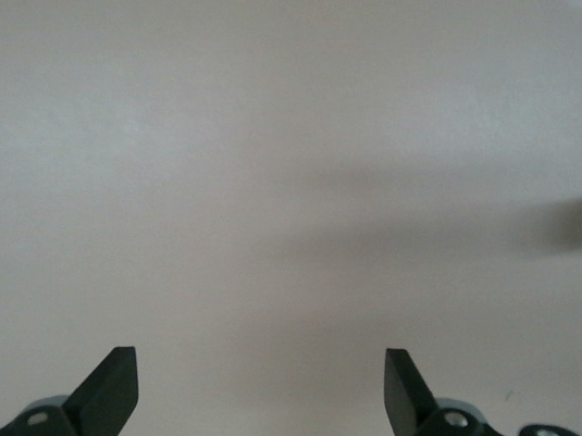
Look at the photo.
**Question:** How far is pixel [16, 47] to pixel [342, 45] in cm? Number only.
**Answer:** 41.1

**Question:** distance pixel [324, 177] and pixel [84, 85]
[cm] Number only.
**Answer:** 33.3

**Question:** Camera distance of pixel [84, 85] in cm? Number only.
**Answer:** 52.9

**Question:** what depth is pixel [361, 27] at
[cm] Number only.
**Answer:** 55.2

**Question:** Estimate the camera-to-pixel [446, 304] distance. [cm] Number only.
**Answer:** 62.4

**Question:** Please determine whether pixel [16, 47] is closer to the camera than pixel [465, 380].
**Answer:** Yes.

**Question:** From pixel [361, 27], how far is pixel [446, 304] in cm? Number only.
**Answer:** 41.0

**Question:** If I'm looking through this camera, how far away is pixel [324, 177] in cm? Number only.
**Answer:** 57.7

